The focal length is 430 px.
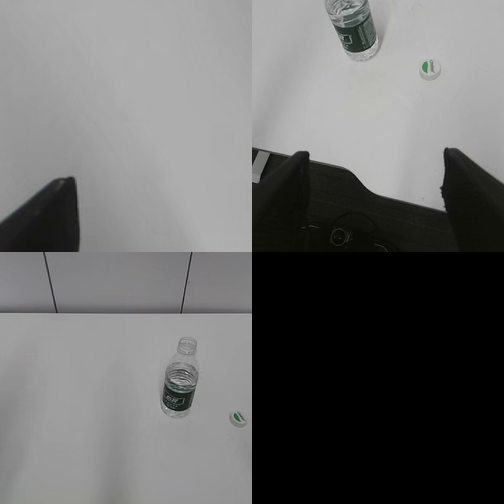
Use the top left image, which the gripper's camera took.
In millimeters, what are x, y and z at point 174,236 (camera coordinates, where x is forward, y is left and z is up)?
(360, -40, -91)

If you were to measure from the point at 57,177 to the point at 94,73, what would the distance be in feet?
0.33

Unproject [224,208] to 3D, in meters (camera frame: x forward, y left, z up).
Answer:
(0.362, -0.083, -0.070)

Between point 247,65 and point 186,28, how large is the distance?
70 millimetres

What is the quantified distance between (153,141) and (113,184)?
0.05 m

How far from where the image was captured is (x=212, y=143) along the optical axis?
1.243ft

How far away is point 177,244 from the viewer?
35.8cm

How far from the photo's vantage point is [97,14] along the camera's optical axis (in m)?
0.43

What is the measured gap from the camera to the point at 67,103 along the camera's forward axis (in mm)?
404

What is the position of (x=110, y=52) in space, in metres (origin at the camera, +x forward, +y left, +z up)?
(0.415, 0.015, 0.070)

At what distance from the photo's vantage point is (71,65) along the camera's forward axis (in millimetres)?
415

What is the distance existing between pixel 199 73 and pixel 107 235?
16.5 cm

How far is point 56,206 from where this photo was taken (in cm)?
10.6

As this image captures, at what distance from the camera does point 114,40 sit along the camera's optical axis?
0.42m

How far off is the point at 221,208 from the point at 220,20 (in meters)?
0.18

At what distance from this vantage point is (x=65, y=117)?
1.312 feet

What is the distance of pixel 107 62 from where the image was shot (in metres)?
0.41

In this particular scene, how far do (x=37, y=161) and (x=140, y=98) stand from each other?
10.5 centimetres
